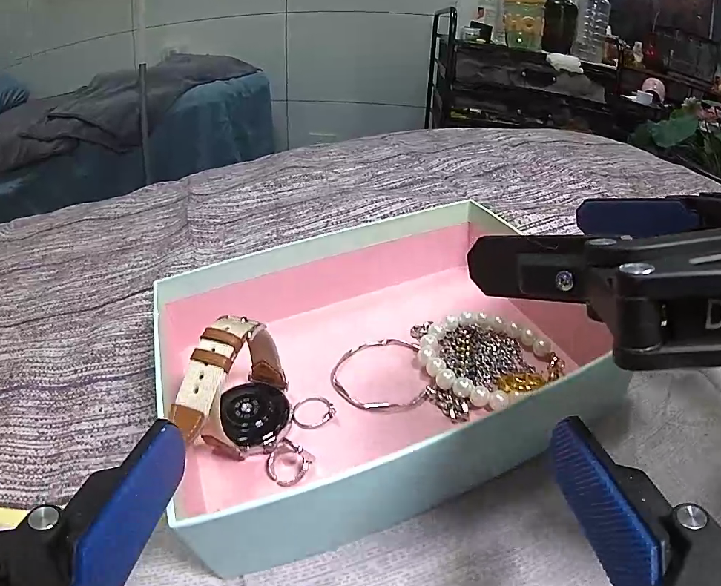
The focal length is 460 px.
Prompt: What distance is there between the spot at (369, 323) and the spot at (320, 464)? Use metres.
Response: 0.10m

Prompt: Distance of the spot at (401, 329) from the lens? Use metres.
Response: 0.26m

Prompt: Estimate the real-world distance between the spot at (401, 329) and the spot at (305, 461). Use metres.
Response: 0.10m

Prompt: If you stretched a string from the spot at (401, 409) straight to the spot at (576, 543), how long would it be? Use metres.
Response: 0.10m

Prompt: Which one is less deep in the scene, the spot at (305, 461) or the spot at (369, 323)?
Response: the spot at (305, 461)

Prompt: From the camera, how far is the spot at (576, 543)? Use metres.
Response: 0.14m

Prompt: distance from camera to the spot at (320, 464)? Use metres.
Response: 0.19m

